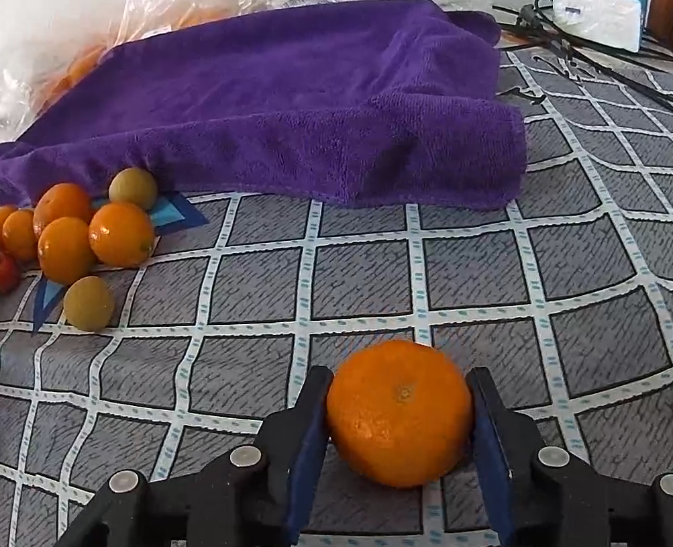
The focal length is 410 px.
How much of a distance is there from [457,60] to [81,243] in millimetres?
220

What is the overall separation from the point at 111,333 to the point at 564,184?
21.1 centimetres

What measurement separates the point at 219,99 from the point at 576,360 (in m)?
0.274

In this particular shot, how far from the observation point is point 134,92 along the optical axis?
326 mm

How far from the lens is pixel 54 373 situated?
0.149 meters

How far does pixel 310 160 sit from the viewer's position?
177mm

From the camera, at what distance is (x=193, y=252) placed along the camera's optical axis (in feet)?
0.595

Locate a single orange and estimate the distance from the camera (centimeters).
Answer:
[400,414], 9.4 centimeters

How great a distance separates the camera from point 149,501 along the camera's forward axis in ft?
0.225

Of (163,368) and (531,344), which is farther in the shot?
(163,368)

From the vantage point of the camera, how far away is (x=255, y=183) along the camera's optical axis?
196 millimetres

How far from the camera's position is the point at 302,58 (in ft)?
0.976

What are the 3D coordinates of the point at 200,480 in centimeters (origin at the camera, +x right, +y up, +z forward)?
(-2.8, -4.0, 7.1)

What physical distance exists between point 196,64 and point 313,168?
251mm

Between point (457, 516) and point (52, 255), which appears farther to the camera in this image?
point (52, 255)

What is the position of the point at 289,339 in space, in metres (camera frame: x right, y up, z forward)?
(-0.017, -0.023, 0.145)

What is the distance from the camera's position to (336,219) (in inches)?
7.04

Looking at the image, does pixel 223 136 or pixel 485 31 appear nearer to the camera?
pixel 223 136

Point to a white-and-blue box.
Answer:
(598, 8)
